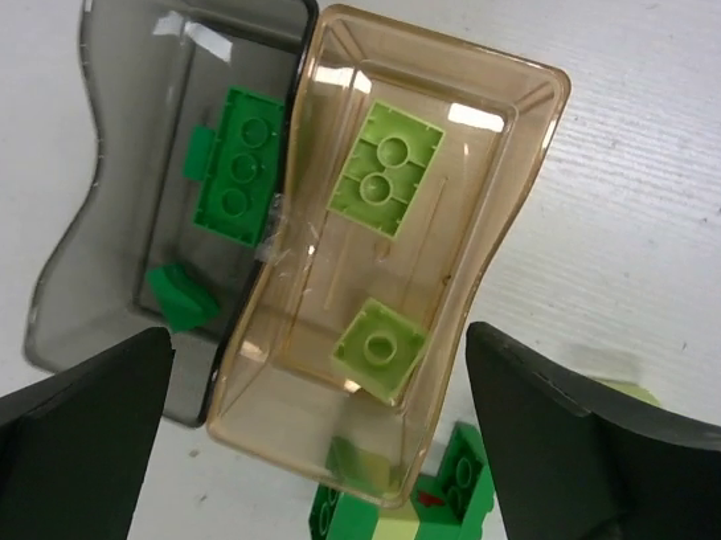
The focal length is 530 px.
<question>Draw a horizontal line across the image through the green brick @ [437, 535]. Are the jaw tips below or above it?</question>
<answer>The jaw tips appear above the green brick @ [437, 535] in the image.</answer>
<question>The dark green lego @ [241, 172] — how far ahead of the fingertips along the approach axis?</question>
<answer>4.0 in in the pointing direction.</answer>
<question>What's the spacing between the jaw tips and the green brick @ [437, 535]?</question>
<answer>Roughly 5.1 in.</answer>
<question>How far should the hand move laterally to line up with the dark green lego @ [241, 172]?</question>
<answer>From here, 1.4 in left.</answer>
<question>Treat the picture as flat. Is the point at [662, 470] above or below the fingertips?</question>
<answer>In the picture, the point at [662, 470] is below the fingertips.</answer>
